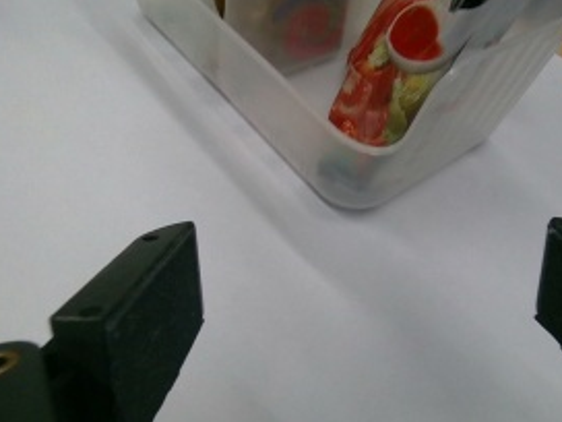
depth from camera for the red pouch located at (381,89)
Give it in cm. 17.8 centimeters
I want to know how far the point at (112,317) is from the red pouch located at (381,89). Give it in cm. 14.4 centimeters
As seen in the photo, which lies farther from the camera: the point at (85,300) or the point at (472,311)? the point at (472,311)
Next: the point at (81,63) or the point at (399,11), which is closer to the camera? the point at (399,11)
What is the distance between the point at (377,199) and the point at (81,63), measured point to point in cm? 18.5 centimeters
